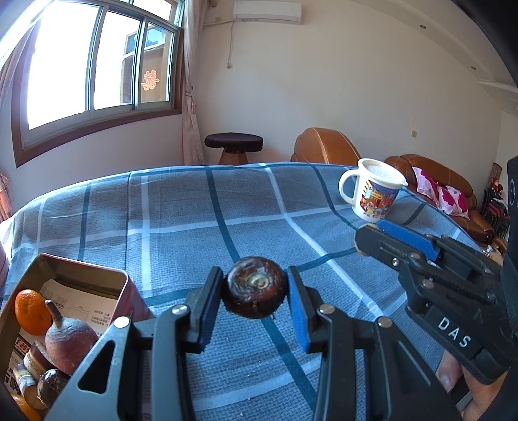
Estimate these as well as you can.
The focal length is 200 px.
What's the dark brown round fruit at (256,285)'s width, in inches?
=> roughly 1.4 in
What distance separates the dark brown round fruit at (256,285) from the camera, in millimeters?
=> roughly 105 mm
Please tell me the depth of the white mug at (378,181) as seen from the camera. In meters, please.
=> roughly 0.275 m
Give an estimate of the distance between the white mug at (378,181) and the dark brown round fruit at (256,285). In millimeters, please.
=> roughly 286 mm
